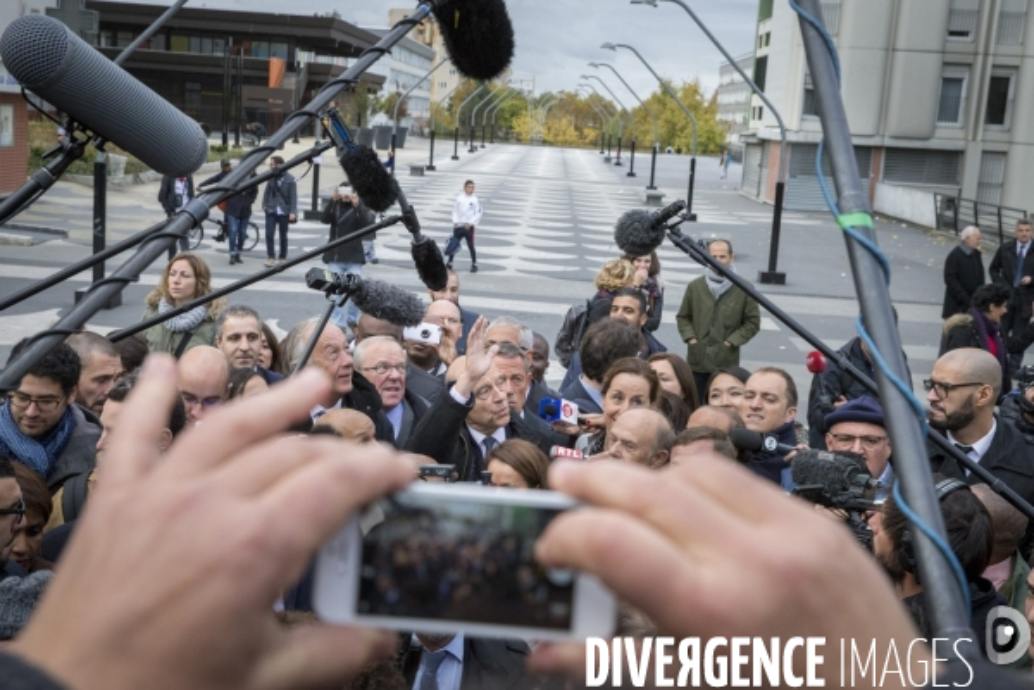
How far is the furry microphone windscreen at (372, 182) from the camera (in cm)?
354.5
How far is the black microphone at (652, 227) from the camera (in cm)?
381.8
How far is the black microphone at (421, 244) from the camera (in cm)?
394.3
